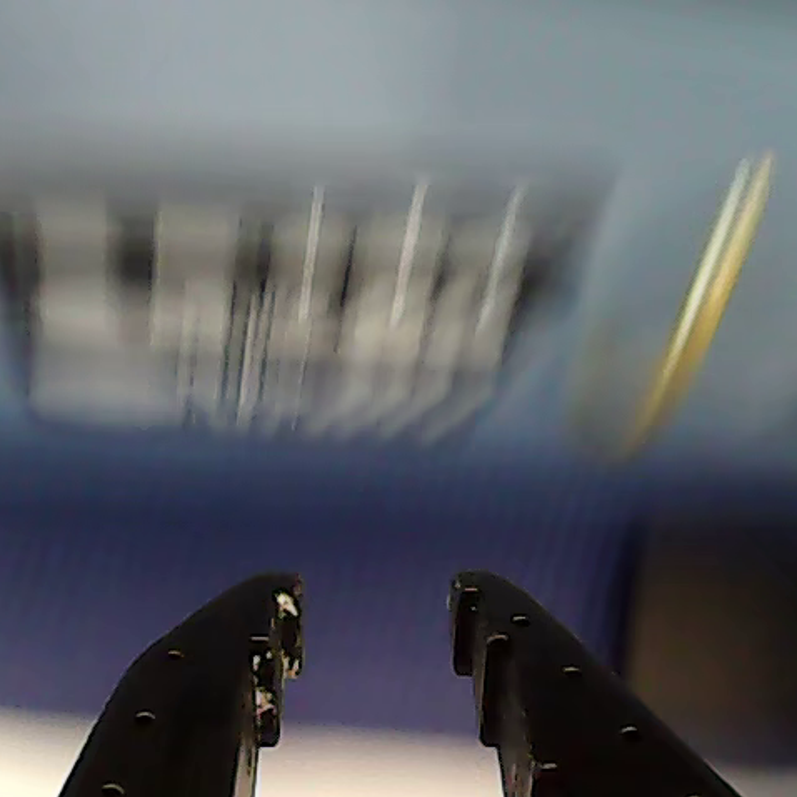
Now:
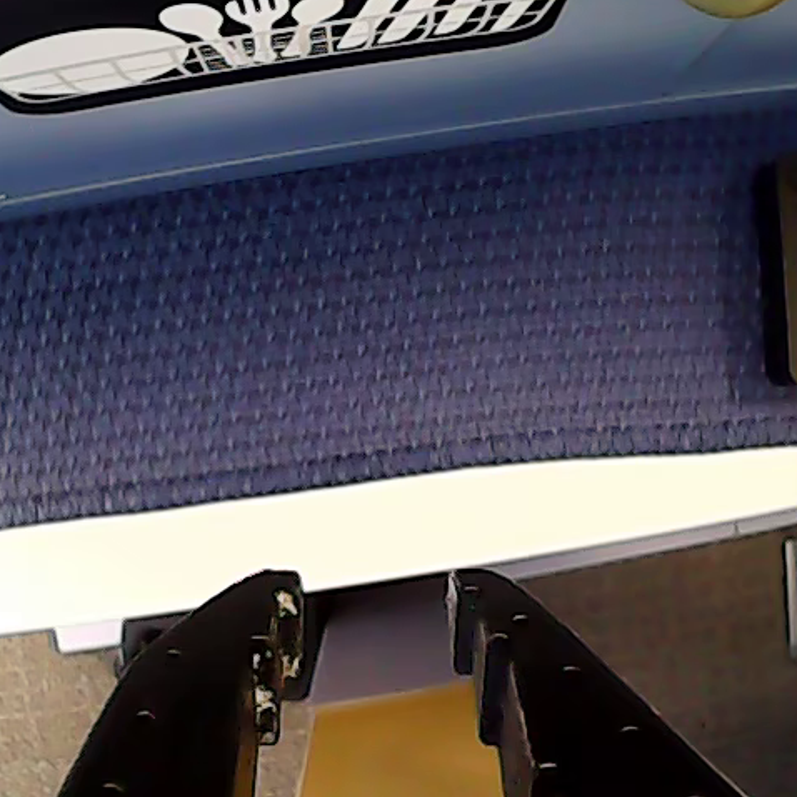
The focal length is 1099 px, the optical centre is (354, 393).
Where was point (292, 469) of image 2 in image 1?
out of view
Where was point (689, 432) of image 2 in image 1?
out of view
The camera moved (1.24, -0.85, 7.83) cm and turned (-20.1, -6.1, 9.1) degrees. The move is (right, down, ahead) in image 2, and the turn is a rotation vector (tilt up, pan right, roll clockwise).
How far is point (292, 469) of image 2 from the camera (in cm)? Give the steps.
In image 1: out of view, so can't triangulate
Depth by eye: about 40.2 cm
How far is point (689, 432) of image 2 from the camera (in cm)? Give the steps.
In image 1: out of view, so can't triangulate
Depth by eye: about 40.2 cm
